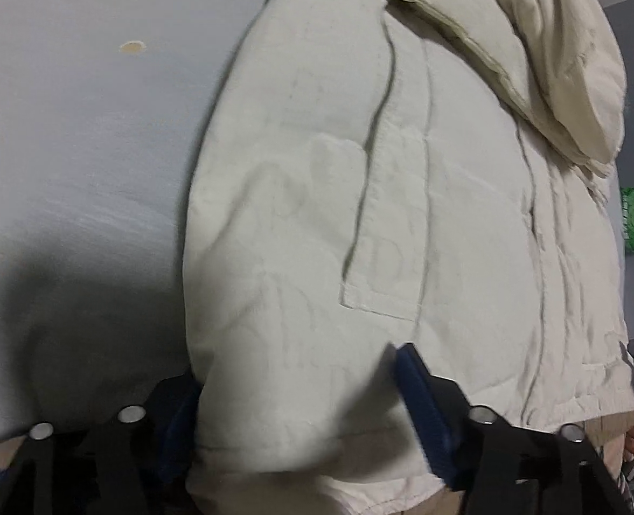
- Need to know how much deeper the spot at column 474, row 79 is than the spot at column 417, row 511. Answer in a sentence.
- The spot at column 474, row 79 is farther by 0.052 meters.
- Does the spot at column 263, row 501 appear deeper in the image than the spot at column 119, row 254? (yes/no)
- no
- dist the spot at column 167, row 173 to the spot at column 263, row 501? Tell me briefly.
- ~0.123 meters
- Depth estimate for the spot at column 106, row 301, please. Answer in a sentence.
- I'd estimate 0.100 meters.
- How far does the camera sit from the spot at column 142, row 140? Tell me briefly.
- Approximately 0.112 meters.
- How far away does the spot at column 167, row 173 sit from the point where this was shot? Tell me briefly.
- Around 0.116 meters.
- Compute the norm of the vector from the spot at column 474, row 79 to the spot at column 142, row 140. Tell me briefly.
- Estimated: 0.204 meters.
